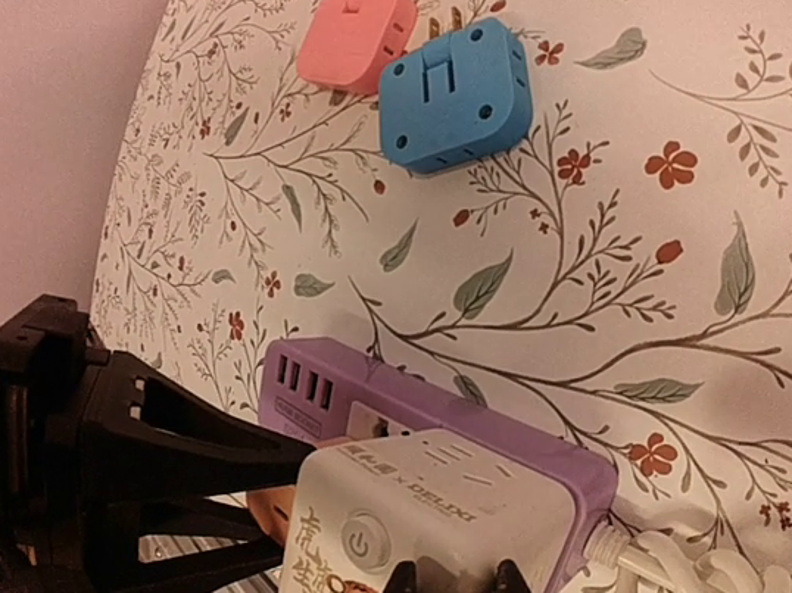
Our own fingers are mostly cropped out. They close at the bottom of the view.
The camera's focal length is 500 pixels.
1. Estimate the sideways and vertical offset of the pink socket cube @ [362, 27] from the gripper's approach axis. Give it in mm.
41mm left, 128mm up
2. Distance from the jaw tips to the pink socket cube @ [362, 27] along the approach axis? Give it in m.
0.189m
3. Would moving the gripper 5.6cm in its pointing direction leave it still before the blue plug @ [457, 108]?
Yes
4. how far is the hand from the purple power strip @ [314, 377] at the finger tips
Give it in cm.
12.8cm
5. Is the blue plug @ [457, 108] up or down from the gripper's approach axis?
Up
